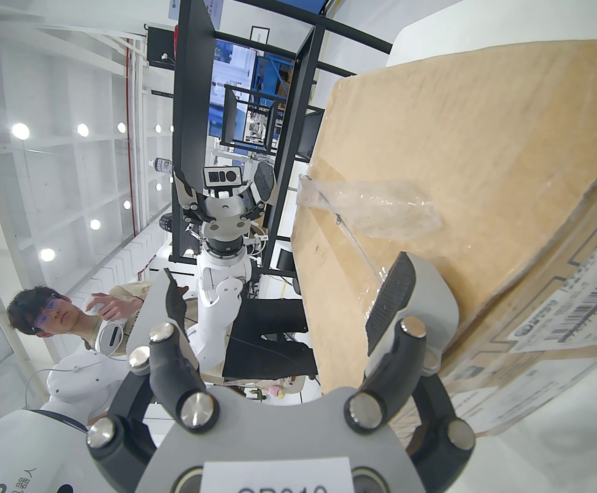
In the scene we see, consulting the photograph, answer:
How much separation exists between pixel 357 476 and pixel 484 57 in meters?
0.146

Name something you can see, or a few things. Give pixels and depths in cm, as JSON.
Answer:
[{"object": "box", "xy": [467, 154], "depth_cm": 8.8}]

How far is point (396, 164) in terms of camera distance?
0.437 feet

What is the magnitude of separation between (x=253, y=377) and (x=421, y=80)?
0.902 meters

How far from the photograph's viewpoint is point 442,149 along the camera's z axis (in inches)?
3.93

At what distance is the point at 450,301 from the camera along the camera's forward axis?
0.243 ft

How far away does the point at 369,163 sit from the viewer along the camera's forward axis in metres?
0.165

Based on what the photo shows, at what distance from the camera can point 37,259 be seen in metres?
3.144

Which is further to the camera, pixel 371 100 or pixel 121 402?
pixel 371 100

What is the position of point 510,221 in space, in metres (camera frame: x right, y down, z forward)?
(0.072, -0.007, 0.068)

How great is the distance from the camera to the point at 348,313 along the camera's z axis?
170 millimetres

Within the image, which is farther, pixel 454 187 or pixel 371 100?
pixel 371 100

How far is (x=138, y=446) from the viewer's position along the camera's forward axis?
5.6 cm

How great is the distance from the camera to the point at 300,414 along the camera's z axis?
55mm

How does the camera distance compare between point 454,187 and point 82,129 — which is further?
point 82,129

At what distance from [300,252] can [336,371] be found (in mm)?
169

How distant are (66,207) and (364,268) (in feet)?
16.637

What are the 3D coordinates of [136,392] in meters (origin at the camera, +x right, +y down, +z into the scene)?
(-0.045, 0.045, 0.066)
